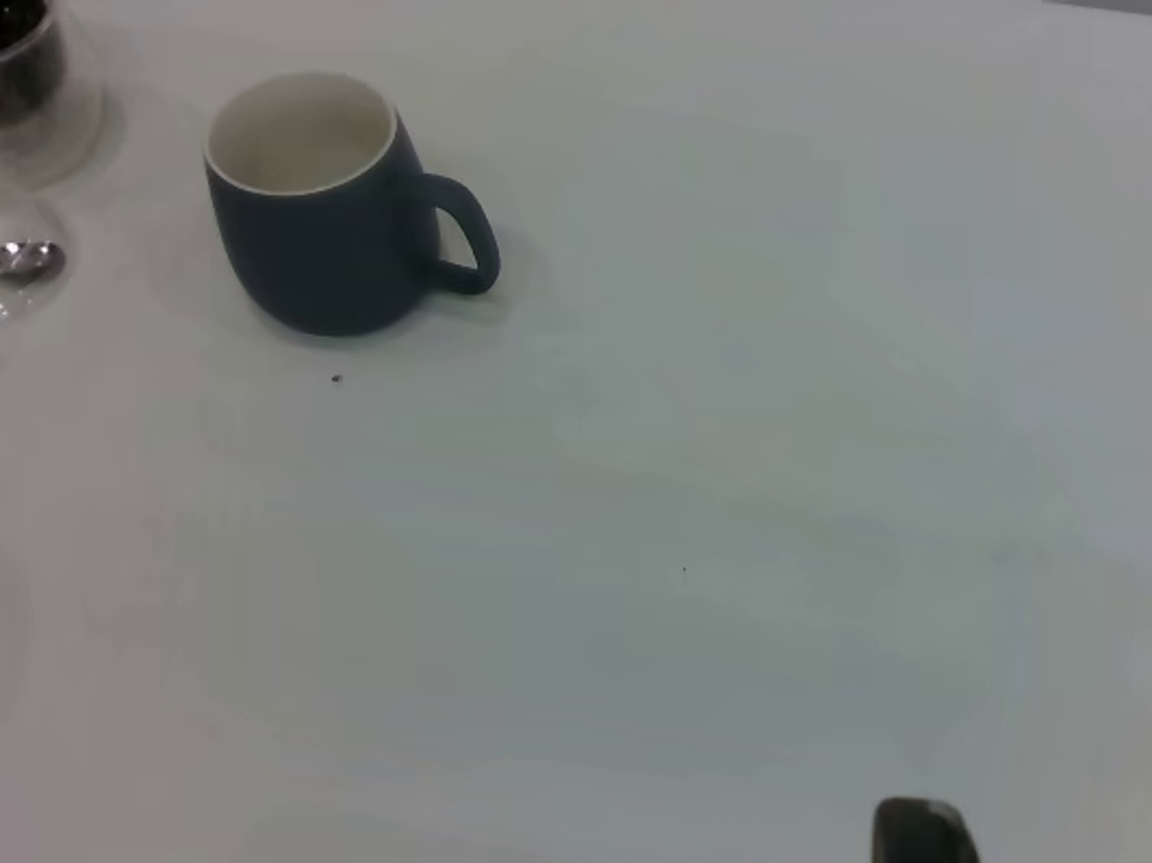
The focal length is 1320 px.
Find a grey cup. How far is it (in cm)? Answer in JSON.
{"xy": [328, 204], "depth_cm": 53.7}
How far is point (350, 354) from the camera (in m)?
0.604
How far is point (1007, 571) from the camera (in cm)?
54.1
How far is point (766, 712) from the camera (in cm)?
50.8
